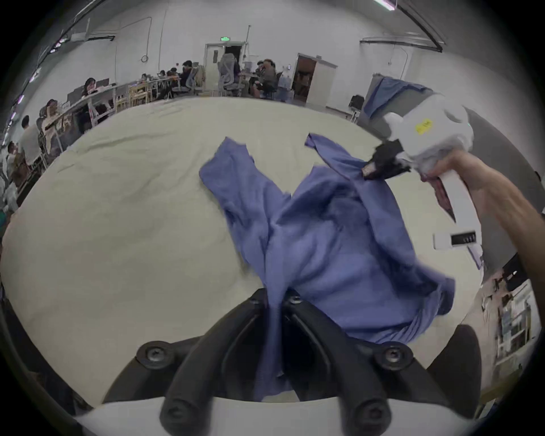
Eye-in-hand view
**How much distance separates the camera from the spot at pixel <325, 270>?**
181 mm

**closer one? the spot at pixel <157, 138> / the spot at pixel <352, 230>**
the spot at pixel <352, 230>

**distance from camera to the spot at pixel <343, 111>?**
6018 mm

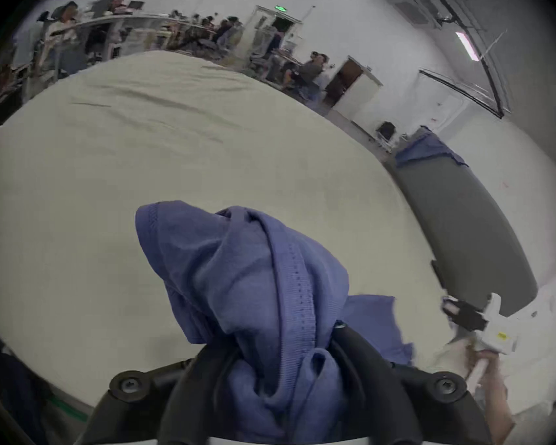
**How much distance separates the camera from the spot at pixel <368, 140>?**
6158 mm

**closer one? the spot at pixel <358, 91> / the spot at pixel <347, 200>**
the spot at pixel <347, 200>

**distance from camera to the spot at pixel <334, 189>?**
591 mm

